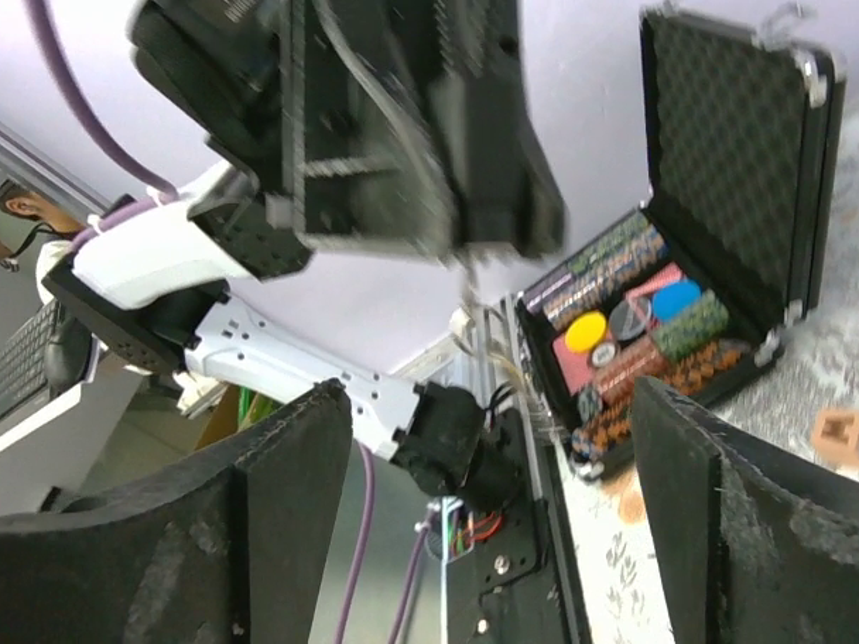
left/right distance from the fingertips to the black case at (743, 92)
19.8 cm to the right.
left/right distance from the fingertips to the small wooden block at (842, 431)
24.2 cm to the right.
Robot, how far forward along the tool axis is the black case from your fingertips?
35.9 cm.
